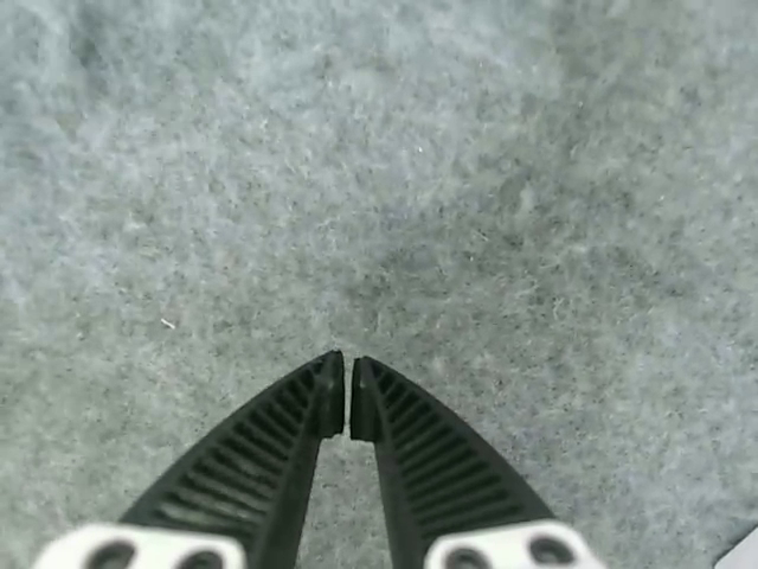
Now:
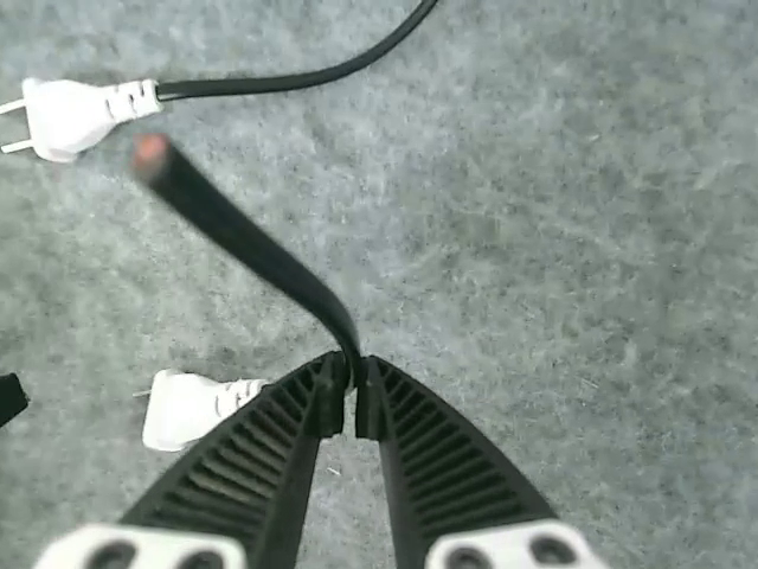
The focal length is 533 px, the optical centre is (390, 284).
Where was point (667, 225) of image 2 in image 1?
[576, 58]
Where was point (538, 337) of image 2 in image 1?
[425, 175]
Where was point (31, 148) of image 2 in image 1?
out of view
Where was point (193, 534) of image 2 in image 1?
on the gripper
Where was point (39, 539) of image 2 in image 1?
out of view
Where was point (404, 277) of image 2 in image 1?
[271, 86]
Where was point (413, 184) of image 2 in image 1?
out of view
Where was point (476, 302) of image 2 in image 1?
[357, 127]
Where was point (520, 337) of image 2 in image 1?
[405, 173]
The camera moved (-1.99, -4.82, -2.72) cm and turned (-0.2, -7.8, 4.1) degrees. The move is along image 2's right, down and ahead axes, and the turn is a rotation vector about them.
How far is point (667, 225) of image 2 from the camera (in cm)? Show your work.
Same point in image 1: (576, 58)
Lens distortion: small
With the camera's turn undone = (576, 58) rotated by (0.2, 7.8, -4.1) degrees = (644, 26)
Disparity in y = 26 - 225 = -199 px
Pixels from centre = 26 - 284 = -258 px
Depth = (focal length × move down - pixels from centre × move ahead) / disparity = (533 × (-4.82) - (-258) × (-2.72)) / (-199) = (-2569.06 - 701.76) / (-199) = -3270.82 / (-199) = 16.4 cm
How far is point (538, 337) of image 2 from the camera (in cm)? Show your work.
Same point in image 1: (425, 175)
Lens distortion: small
With the camera's turn undone = (425, 175) rotated by (0.2, 7.8, -4.1) degrees = (491, 166)
Disparity in y = 166 - 337 = -171 px
Pixels from centre = 166 - 284 = -118 px
Depth = (focal length × move down - pixels from centre × move ahead) / disparity = (533 × (-4.82) - (-118) × (-2.72)) / (-171) = (-2569.06 - 320.96) / (-171) = -2890.02 / (-171) = 16.9 cm
